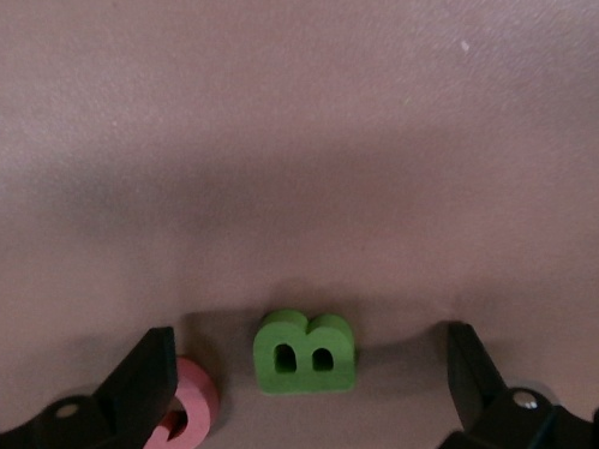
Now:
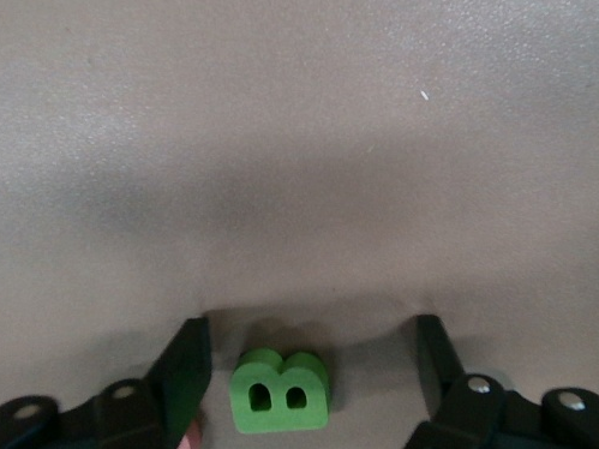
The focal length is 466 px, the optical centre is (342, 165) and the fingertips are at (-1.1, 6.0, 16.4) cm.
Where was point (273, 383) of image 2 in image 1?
[298, 344]
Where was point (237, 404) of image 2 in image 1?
[260, 365]
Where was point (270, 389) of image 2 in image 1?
[296, 350]
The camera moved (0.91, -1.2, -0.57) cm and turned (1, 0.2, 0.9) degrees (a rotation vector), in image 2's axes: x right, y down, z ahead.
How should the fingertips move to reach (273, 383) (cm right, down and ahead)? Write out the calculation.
In image 1: (298, 344)
Lens distortion: small
Without the rotation = (298, 344) rotated by (-1, -0.2, -0.9) degrees = (299, 354)
Disparity in y = 354 - 383 = -29 px
Pixels from centre = 354 - 165 = 189 px
Depth = (focal length × move down - pixels from centre × move ahead) / disparity = (466 × (-1.2) - 189 × (-0.57)) / (-29) = (-559.2 - (-107.73)) / (-29) = -451.47 / (-29) = 15.6 cm
Right of the camera = (x - centre x) × depth / focal length = (273 - 342) × 15.6 / 466 = -2.3 cm
Down from the camera = (y - centre y) × depth / focal length = (383 - 165) × 15.6 / 466 = 7.3 cm
Offset = (right, down, depth) - fingertips = (-2.3, 7.3, 15.6) - (-1.1, 6.0, 16.4) = (-1.2, 1.3, -0.8) cm
Would closing now pinch that exact spot? maybe
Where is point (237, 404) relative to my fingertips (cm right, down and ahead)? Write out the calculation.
In image 1: (260, 365)
Lens distortion: small
Without the rotation = (260, 365) rotated by (-1, -0.2, -0.9) degrees = (261, 376)
Disparity in y = 376 - 404 = -28 px
Pixels from centre = 376 - 165 = 211 px
Depth = (focal length × move down - pixels from centre × move ahead) / disparity = (466 × (-1.2) - 211 × (-0.57)) / (-28) = (-559.2 - (-120.27)) / (-28) = -438.93 / (-28) = 15.7 cm
Right of the camera = (x - centre x) × depth / focal length = (237 - 342) × 15.7 / 466 = -3.5 cm
Down from the camera = (y - centre y) × depth / focal length = (404 - 165) × 15.7 / 466 = 8.1 cm
Offset = (right, down, depth) - fingertips = (-3.5, 8.1, 15.7) - (-1.1, 6.0, 16.4) = (-2.4, 2.1, -0.7) cm
Would closing now pinch that exact spot? no
